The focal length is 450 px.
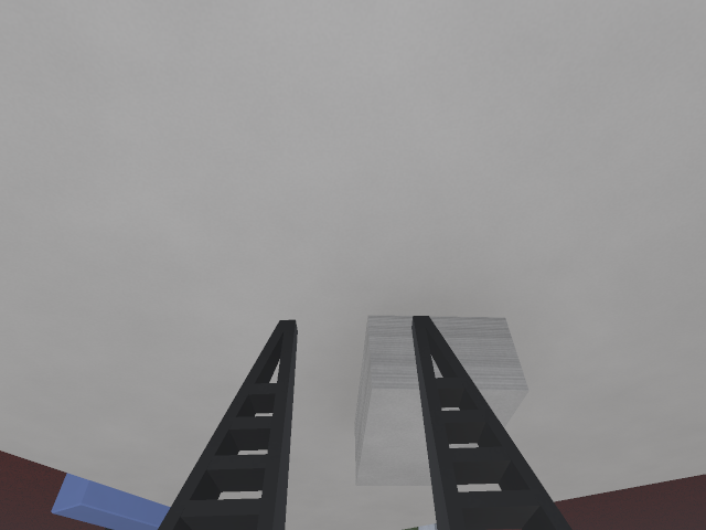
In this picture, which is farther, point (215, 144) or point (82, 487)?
point (82, 487)

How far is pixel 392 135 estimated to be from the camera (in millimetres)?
107

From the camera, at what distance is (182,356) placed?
0.173 m

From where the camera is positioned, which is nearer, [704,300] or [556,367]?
[704,300]

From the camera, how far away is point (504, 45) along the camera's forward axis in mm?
93

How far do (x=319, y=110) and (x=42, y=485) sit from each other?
2.688 meters

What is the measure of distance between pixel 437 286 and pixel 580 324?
6.0 centimetres

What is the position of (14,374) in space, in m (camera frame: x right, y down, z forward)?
(-0.137, 0.044, 0.180)

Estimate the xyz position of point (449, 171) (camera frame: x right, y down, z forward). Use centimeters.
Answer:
(2.5, -2.4, 11.5)

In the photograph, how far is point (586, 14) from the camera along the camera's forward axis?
0.293ft

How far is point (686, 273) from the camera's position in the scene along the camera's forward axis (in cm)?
14.5

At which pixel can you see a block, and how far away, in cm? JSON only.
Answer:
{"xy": [399, 394], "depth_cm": 13.9}

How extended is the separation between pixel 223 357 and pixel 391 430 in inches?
2.75

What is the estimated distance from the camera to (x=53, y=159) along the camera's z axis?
110 mm

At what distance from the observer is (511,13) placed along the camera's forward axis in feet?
0.292

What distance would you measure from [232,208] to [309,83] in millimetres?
42

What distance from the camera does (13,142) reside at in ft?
0.351

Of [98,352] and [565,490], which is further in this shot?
[565,490]
